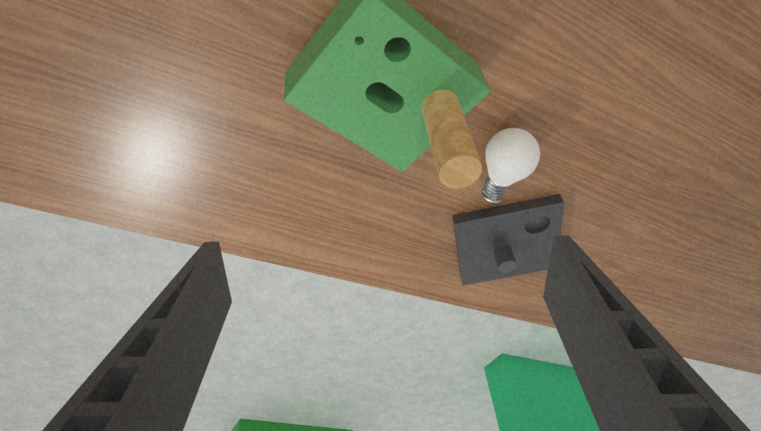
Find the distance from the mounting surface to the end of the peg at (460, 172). 2 inches
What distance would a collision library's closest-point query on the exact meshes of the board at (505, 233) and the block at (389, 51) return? 3 inches
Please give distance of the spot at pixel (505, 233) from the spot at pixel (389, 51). 8 inches
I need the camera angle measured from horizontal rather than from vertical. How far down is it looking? 44 degrees
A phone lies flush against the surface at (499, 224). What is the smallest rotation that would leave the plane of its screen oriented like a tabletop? 0 degrees
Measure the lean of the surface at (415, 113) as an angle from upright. 90 degrees
